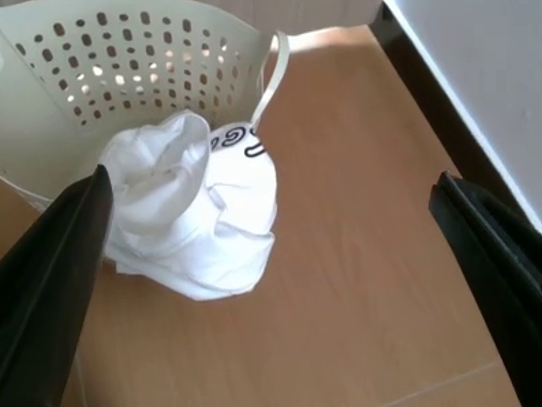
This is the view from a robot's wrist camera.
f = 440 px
Looking at this photo, would you say the point at (180,130) is nearer to the camera than the point at (283,368)?
=> yes
Let me know the depth of the point at (313,137). Measure in m. Just the number.
=> 0.958
Guess how far the point at (12,159) is from the lens. Measure in m. Just the number.
=> 0.631
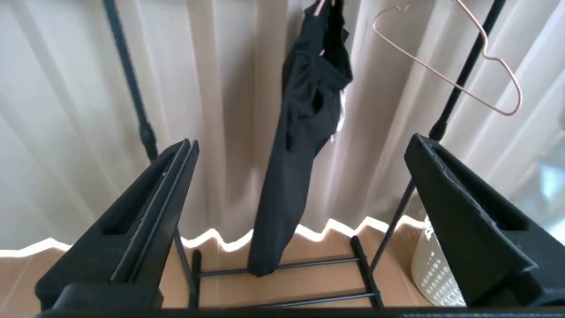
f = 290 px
Looking at this photo, would you say the point at (51,184) is nearer to the camera than the point at (548,158)?
=> yes
Let me know the depth of the point at (252,89). Measure in m. Just the number.
=> 0.881
Guess how far the point at (365,84) is from the lens. Measure in m. Just the number.
=> 0.929
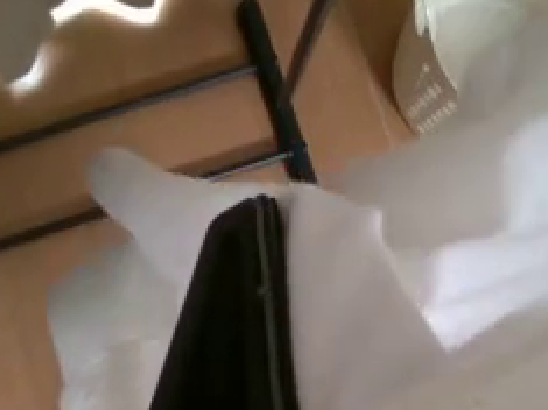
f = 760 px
Let me know the depth of the point at (8,82). Measure in m. Just the number.
=> 1.238
Guess how far the point at (96,108) is from the lens. Measure in m. Just the number.
=> 1.291
